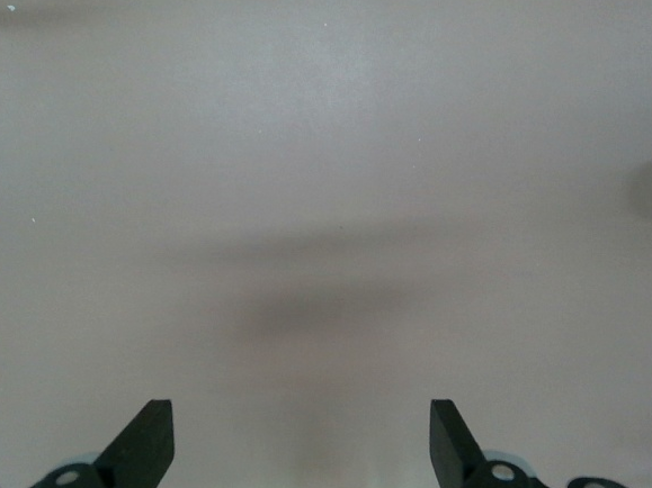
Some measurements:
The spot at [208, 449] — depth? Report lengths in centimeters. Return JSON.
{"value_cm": 65.0}

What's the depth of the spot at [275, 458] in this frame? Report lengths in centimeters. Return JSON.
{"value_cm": 65.7}

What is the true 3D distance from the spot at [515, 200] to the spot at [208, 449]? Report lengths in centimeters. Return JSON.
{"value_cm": 56.2}

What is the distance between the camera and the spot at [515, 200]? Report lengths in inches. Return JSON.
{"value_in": 22.0}

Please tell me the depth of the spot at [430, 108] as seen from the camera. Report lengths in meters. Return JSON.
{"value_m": 0.526}

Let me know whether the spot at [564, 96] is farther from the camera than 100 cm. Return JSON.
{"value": false}

